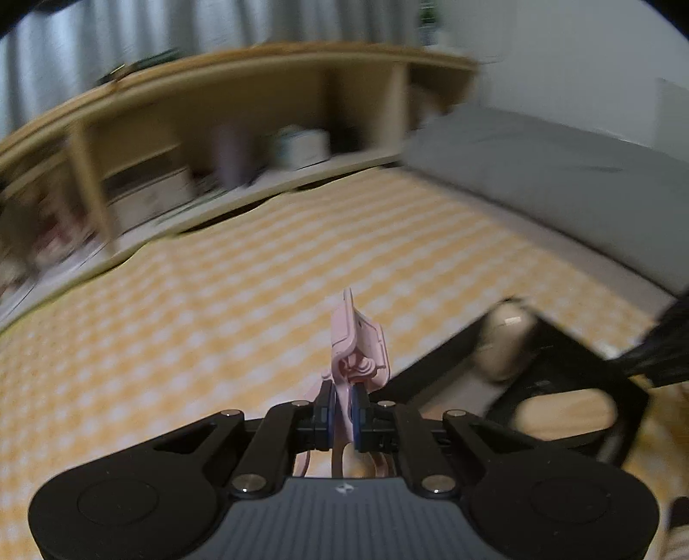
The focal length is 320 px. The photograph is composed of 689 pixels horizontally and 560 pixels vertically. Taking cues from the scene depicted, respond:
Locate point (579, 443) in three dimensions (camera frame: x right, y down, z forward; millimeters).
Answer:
(182, 99, 185)

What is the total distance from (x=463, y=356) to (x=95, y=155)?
0.672 m

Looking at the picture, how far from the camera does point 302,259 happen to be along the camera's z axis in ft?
1.451

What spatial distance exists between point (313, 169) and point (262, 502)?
0.714 metres

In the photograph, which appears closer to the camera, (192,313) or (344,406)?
(344,406)

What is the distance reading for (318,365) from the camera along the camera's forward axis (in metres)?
0.313

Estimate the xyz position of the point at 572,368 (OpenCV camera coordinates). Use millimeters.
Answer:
(207, 48, 236)

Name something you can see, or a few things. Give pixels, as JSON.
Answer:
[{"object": "pink eyelash curler", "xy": [357, 340]}]

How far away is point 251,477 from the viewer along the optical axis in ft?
0.203

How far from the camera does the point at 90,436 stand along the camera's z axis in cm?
23.5

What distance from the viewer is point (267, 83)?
658 millimetres

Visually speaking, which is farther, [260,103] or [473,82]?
[473,82]

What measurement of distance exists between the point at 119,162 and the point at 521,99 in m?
1.057

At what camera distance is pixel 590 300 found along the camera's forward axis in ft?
1.188

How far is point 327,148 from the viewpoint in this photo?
76.3 centimetres

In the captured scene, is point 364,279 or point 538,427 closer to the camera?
point 538,427

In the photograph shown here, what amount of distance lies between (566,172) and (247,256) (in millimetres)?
614

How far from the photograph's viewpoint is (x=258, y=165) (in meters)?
0.696
